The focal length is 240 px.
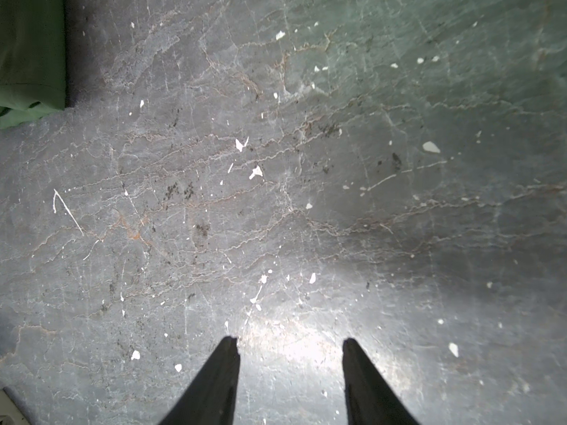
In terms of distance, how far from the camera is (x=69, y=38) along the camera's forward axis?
255 millimetres

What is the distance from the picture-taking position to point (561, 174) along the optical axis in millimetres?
109

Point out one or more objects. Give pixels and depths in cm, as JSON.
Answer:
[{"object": "folded olive green skirt", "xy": [23, 62], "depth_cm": 23.1}]

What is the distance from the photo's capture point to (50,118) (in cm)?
27.1

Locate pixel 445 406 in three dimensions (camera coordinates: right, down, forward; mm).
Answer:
(90, 101, 129)

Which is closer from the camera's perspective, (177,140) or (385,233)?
(385,233)

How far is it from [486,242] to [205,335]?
198mm

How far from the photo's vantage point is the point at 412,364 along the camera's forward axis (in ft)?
0.44

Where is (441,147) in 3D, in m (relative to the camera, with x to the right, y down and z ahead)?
(0.087, -0.033, 0.128)

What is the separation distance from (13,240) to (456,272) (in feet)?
1.52

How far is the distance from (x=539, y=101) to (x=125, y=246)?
30.5 centimetres

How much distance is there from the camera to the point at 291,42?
16.0 centimetres

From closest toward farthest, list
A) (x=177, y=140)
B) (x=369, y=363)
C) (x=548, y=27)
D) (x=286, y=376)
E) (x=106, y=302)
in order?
1. (x=369, y=363)
2. (x=548, y=27)
3. (x=286, y=376)
4. (x=177, y=140)
5. (x=106, y=302)

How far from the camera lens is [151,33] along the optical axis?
210 mm

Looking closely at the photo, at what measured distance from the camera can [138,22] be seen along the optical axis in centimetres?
21.6

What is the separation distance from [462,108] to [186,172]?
190 mm

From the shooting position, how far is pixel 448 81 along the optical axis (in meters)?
0.13

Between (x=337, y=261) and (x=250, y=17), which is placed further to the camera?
(x=250, y=17)
